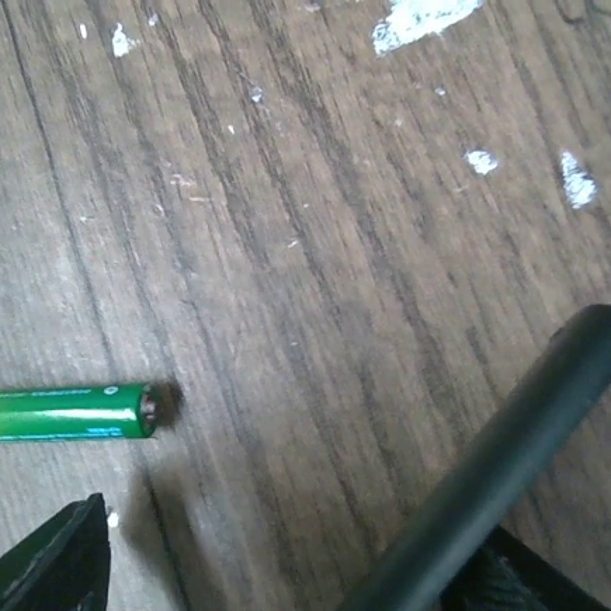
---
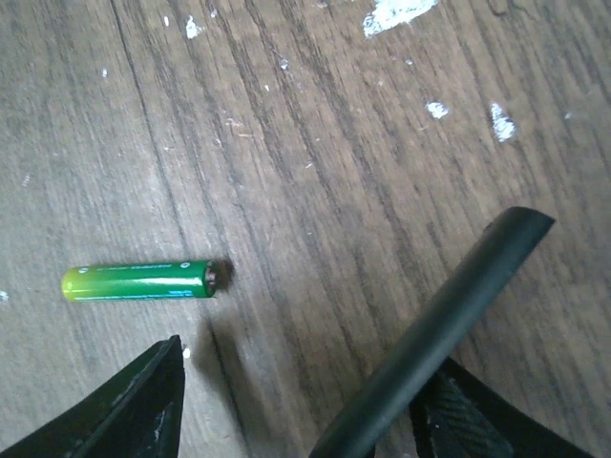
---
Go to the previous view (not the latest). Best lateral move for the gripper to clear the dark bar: left.
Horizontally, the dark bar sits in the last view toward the right.
